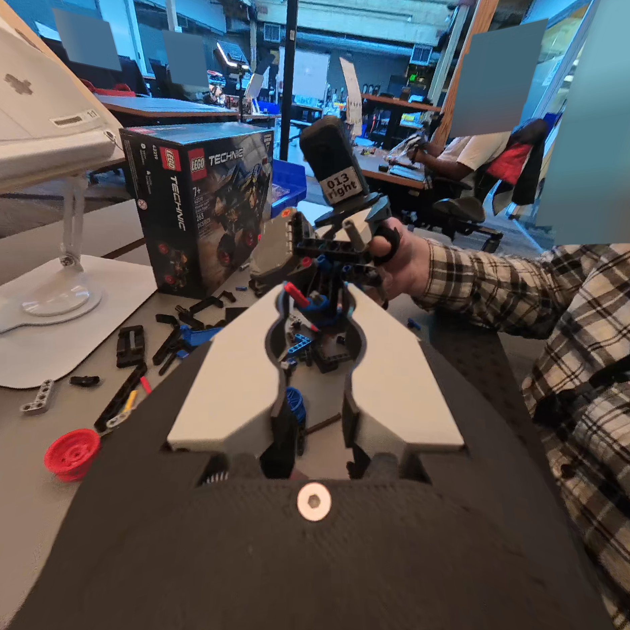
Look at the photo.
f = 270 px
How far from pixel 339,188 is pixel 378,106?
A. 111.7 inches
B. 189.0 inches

A

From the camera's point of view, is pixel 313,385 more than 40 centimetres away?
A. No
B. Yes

A

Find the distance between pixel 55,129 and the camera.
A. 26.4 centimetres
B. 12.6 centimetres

A

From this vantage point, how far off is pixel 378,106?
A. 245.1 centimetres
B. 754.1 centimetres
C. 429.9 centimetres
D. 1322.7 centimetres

A

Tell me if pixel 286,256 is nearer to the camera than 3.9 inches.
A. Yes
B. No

B

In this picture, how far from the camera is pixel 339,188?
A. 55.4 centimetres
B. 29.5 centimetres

B

